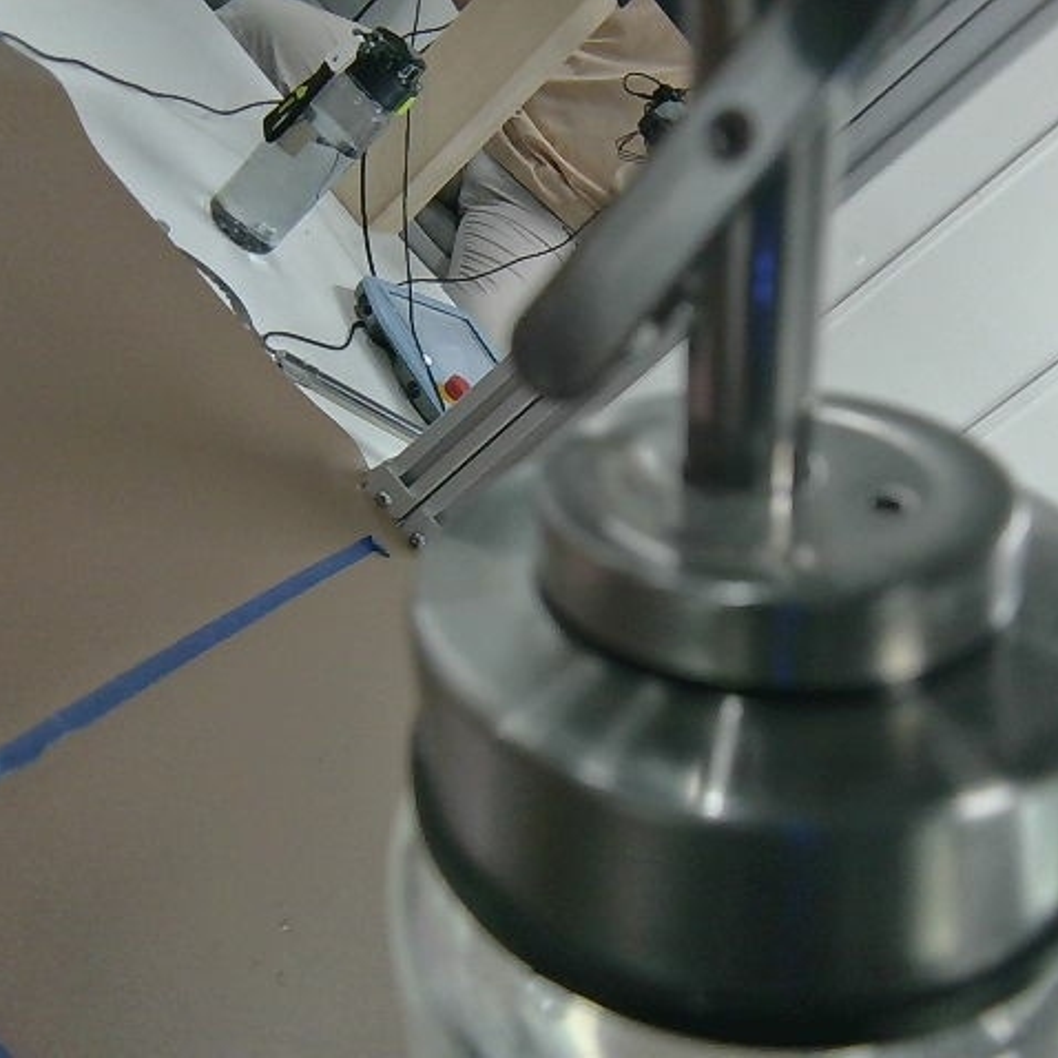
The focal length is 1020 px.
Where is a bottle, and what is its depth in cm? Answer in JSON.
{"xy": [326, 122], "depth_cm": 91.2}
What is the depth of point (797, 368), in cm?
12.9
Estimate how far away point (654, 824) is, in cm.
11.2
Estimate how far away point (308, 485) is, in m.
0.591
